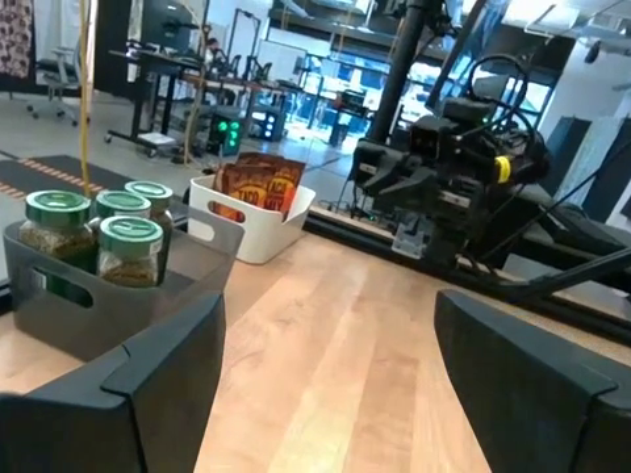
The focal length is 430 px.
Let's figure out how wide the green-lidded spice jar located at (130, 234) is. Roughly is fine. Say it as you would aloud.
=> forty millimetres
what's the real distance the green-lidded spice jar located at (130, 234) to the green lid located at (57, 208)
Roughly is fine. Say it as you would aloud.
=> sixty millimetres
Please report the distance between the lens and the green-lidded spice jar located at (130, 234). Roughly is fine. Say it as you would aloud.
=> three hundred three millimetres
